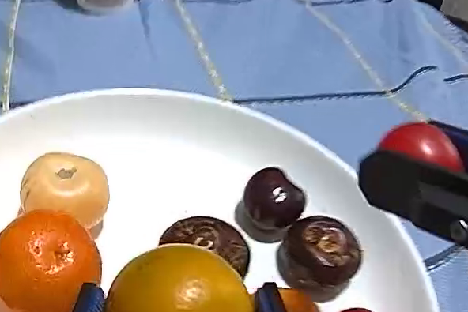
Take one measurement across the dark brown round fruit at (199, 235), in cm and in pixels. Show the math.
Actual size ≈ 3.9 cm
Opposite edges: (172, 224), (250, 255)
Apparent size = √((250 − 172)² + (255 − 224)²) = 84 px
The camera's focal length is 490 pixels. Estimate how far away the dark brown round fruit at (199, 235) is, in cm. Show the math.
Depth = focal length × actual size ÷ apparent size = 490 × 3.9 ÷ 84 = 22.8 cm
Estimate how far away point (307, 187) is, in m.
0.26
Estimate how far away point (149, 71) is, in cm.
36.4
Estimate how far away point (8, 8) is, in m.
0.40
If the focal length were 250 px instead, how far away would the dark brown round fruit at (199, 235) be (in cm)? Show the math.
Depth = focal length × actual size ÷ apparent size = 250 × 3.9 ÷ 84 = 11.6 cm
